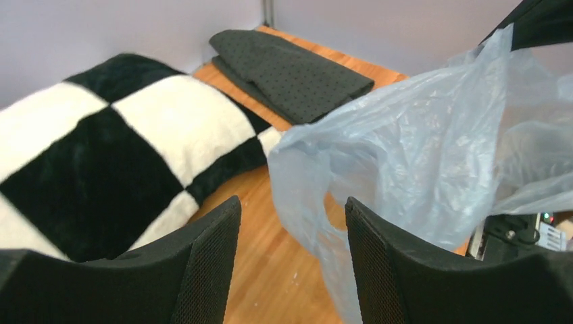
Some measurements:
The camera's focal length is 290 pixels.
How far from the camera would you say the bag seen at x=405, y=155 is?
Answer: 20.1 cm.
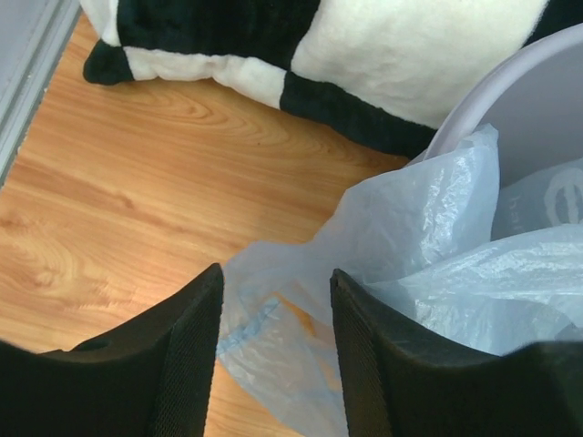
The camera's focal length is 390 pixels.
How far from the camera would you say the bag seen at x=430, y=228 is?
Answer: 12.1 cm.
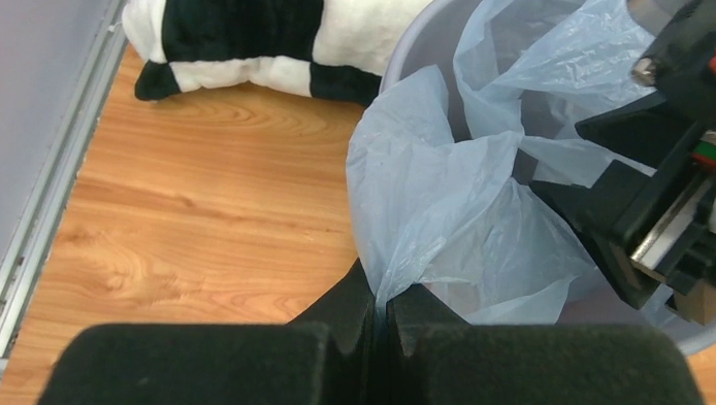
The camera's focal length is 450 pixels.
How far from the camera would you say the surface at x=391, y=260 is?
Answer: 10.7 cm.
